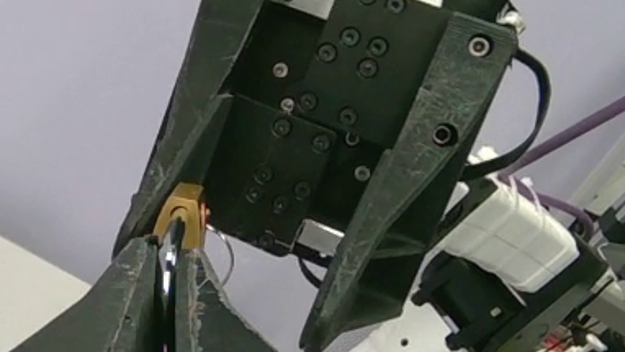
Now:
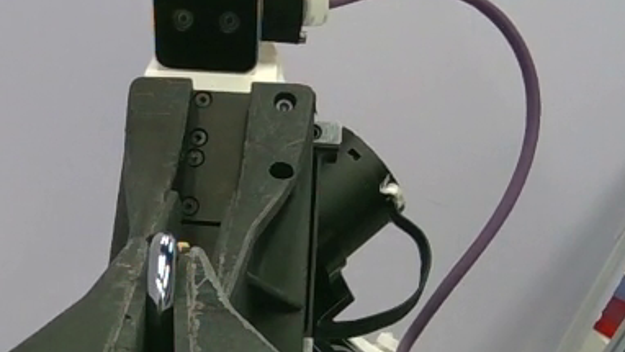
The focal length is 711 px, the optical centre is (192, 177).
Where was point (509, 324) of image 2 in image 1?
[575, 113]
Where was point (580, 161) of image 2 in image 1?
out of view
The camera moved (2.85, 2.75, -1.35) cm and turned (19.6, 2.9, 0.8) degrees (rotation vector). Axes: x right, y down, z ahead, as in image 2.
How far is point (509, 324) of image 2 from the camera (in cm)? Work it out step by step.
In image 1: (575, 113)
Lens distortion: small
Corrected for the turn = (575, 113) rotated by (-19.6, -2.9, -0.8) degrees = (540, 354)
Parallax in x = 540 - 509 = 31 px
Pixels from centre = 540 - 192 = 348 px
Depth = (focal length * move right - pixels from centre * move ahead) / parallax = (711 * 2.85 - 348 * (-1.35)) / 31 = (2026.35 - (-469.8)) / 31 = 2496.15 / 31 = 80.5 cm
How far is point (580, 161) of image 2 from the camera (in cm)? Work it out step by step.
In image 1: out of view, so can't triangulate
Depth by eye: about 77.4 cm
